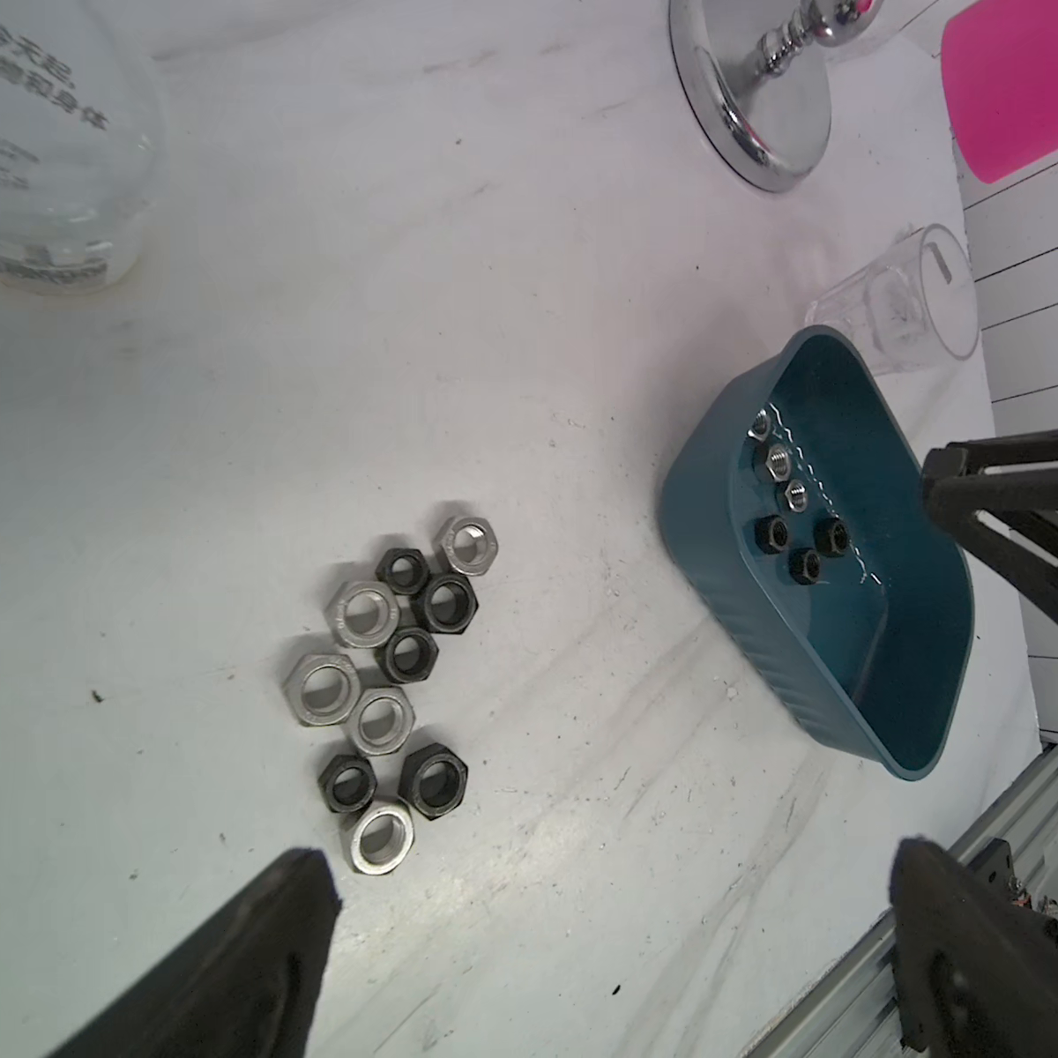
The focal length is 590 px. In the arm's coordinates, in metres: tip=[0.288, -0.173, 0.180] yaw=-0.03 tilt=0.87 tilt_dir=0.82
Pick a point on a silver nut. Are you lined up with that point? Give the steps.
Silver nut: pixel (321, 707)
Going straight down, the gripper lands at: (325, 727)
Offset right in the picture ≈ -0.003 m
Offset up in the picture ≈ 0.007 m
Picture right, in the arm's axes = (cos(yaw), sin(yaw)) = (cos(-0.03), sin(-0.03)) = (1.000, -0.030)
Picture up, in the arm's axes = (-sin(yaw), cos(yaw)) = (0.030, 1.000)
Move = offset right * picture right + offset up * picture up = -0.003 * (1.000, -0.030) + 0.007 * (0.030, 1.000) = (-0.003, 0.007) m
Goal = tip + move = (0.288, -0.173) + (-0.003, 0.007) = (0.285, -0.166) m
Length of the move = sqrt((-0.003)^2 + 0.007^2) = 0.008 m
Lined up (within 0.02 m)? 0.008 < 0.02, so yes
